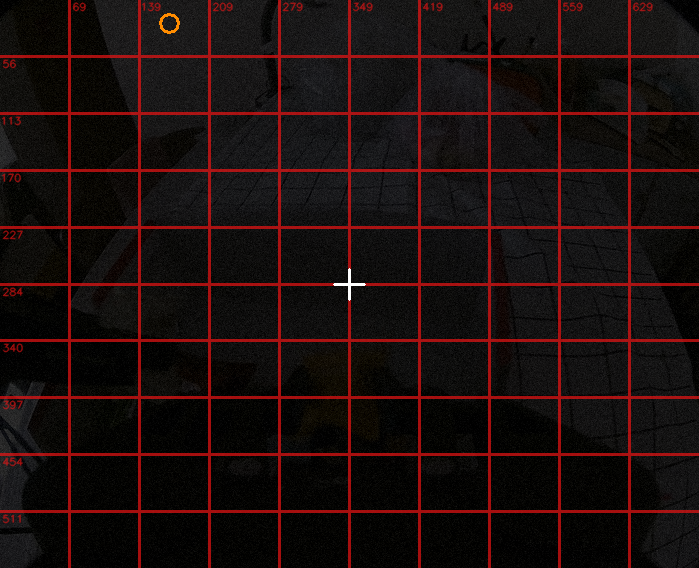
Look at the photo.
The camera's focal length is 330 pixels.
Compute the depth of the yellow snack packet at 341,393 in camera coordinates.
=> around 130 mm
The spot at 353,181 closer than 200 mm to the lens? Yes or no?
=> no
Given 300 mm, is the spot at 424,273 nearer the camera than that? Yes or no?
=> yes
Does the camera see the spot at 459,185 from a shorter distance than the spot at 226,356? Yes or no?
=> no
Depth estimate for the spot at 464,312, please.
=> around 251 mm
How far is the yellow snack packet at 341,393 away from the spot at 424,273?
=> around 129 mm
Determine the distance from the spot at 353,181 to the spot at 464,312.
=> around 259 mm
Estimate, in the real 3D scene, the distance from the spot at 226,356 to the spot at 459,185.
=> around 350 mm
